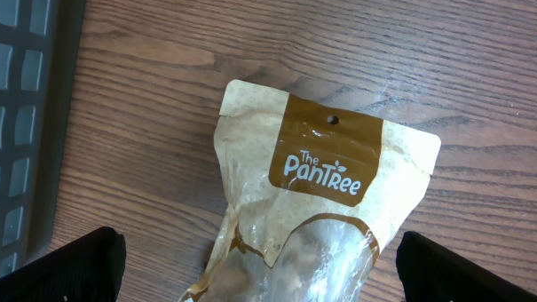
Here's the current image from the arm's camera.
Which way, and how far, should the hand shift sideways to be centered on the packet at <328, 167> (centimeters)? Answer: right by 4.6 centimeters
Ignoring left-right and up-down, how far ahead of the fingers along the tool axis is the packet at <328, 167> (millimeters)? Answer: roughly 88 millimeters
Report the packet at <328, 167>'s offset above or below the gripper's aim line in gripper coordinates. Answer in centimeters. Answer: down by 2.3 centimeters
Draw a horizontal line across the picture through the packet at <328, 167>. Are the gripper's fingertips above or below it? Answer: below
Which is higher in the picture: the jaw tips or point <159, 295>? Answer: the jaw tips
